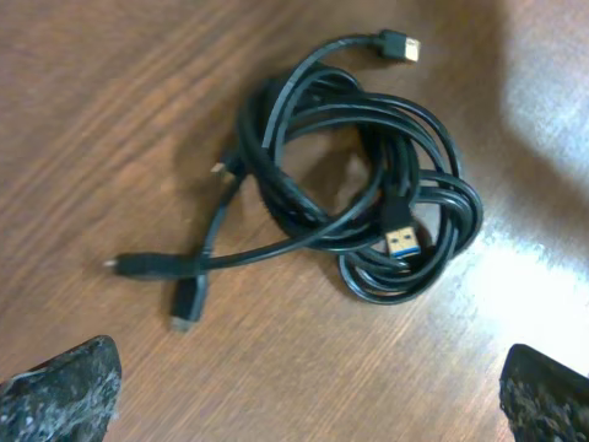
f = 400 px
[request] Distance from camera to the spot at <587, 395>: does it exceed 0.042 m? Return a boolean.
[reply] True
